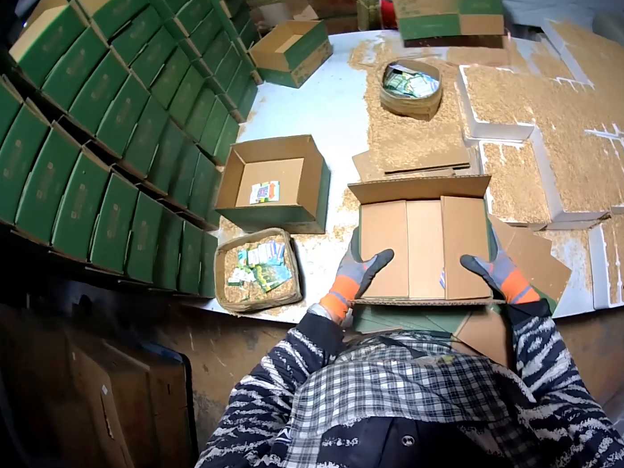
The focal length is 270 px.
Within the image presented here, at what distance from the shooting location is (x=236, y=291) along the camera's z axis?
72.2 centimetres

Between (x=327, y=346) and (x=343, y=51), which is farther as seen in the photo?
(x=343, y=51)

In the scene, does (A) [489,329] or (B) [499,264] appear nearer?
(B) [499,264]

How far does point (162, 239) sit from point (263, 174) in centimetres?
34.0

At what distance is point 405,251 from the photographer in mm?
468

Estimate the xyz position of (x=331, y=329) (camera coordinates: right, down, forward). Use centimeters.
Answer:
(2.9, 16.0, 44.0)

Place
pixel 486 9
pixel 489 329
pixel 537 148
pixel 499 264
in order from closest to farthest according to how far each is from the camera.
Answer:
pixel 499 264, pixel 489 329, pixel 537 148, pixel 486 9

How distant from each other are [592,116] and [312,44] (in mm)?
1017

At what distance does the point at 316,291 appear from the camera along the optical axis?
70.4cm

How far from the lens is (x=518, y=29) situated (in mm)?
1105

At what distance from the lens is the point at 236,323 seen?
1.556m

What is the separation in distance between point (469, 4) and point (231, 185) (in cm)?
104.0

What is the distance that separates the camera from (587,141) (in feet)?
1.410

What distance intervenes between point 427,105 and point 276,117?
532 millimetres

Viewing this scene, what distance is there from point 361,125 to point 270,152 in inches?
12.11

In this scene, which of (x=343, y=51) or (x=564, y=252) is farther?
(x=343, y=51)

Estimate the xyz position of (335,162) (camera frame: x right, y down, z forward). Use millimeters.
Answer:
(66, -210, 786)

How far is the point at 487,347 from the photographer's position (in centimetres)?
43.9

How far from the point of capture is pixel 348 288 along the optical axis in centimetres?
47.1

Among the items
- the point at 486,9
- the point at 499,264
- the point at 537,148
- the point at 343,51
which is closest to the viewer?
the point at 499,264

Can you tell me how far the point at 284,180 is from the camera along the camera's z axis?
73.9 cm

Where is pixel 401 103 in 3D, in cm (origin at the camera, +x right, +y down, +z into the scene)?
(24.1, -37.0, 67.7)

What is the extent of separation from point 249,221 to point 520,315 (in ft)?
2.136
